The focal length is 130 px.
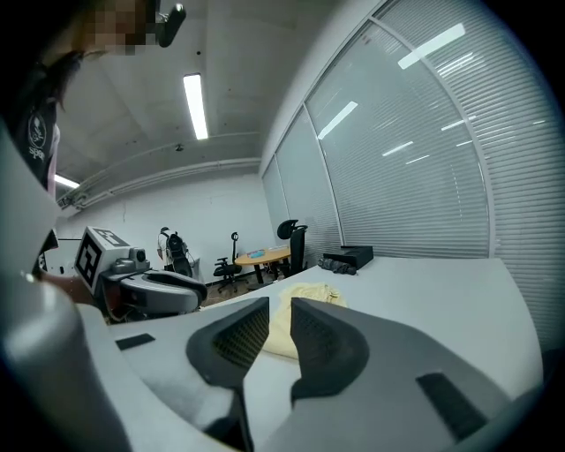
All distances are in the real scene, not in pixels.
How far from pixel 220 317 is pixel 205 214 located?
3307 mm

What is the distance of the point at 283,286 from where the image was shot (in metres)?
0.672

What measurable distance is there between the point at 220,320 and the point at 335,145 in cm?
131.1

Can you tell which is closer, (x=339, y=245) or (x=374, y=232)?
(x=374, y=232)

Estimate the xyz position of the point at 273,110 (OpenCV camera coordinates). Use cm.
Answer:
(-15.9, -197.8, 178.2)

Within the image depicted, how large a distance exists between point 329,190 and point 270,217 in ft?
6.854

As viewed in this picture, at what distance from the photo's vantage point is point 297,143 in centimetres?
149.5

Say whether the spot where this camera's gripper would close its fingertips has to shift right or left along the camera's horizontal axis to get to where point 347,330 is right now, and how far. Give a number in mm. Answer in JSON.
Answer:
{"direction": "right", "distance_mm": 39}

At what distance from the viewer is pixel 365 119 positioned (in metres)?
0.677

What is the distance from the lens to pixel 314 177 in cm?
137.4

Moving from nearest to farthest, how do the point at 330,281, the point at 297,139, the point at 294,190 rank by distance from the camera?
the point at 330,281 → the point at 297,139 → the point at 294,190

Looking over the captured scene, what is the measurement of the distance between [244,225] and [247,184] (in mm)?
1020

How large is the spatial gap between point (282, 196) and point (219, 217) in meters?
1.625

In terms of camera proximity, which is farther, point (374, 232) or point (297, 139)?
point (297, 139)

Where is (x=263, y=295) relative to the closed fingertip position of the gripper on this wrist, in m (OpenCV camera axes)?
(-0.087, 0.265, 0.503)

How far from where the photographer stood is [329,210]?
1278mm

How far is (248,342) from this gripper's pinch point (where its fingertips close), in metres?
0.044

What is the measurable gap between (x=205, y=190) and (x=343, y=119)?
3089 millimetres

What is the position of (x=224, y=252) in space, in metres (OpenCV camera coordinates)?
(-1.342, 0.509, 2.923)

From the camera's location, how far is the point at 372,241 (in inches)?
34.74

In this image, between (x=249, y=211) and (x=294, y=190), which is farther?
(x=249, y=211)

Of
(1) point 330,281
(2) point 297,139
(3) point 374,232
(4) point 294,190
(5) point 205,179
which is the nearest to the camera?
(1) point 330,281

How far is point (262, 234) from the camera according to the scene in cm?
320.8

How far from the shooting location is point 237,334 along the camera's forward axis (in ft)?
0.207

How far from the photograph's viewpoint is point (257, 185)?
3.241m

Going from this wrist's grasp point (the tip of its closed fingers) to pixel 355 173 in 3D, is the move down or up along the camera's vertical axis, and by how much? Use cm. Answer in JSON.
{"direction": "up", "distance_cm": 48.5}

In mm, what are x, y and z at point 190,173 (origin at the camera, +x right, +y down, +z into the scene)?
(-2041, -1249, 2479)
